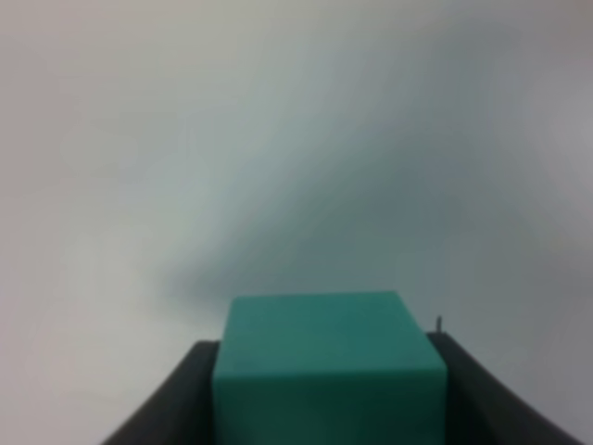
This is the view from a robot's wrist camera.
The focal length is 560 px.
* **d(pixel 169,217, pixel 269,392) (mm):** 86
* **d(pixel 579,237, pixel 100,150) (mm):** 153
* **d(pixel 291,171, pixel 499,160) (mm):** 66
* **camera range to pixel 579,237 (mm):** 181
* **range to pixel 169,217 (mm):** 178
* **camera-to-pixel 269,392 distance (mm):** 107
* **pixel 291,171 distance from lens (mm):** 177
